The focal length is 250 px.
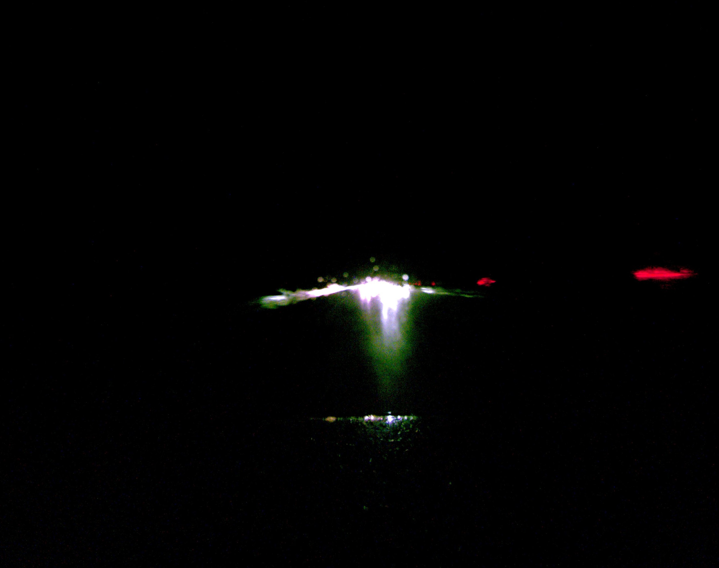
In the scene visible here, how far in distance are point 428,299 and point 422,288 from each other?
2611cm

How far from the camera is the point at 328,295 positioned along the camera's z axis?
115ft

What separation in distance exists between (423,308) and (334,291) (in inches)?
1210

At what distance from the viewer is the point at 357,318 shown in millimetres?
12453

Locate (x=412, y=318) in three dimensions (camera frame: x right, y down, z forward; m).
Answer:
(2.35, 1.45, 11.43)

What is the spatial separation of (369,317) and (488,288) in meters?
15.0

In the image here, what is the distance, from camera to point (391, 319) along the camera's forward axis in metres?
11.6

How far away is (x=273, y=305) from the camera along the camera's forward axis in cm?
1419

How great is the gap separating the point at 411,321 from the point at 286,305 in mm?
9189

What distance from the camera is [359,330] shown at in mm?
9251

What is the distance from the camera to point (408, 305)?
17670 millimetres

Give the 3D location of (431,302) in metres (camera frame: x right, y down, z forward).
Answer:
(5.50, 1.22, 19.71)

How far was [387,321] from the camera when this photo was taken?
11.1m

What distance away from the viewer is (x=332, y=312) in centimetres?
1500

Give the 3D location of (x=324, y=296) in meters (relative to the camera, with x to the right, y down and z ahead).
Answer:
(-4.78, 1.20, 32.86)

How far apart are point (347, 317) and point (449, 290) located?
77.7ft

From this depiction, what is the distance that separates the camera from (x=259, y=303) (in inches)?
498
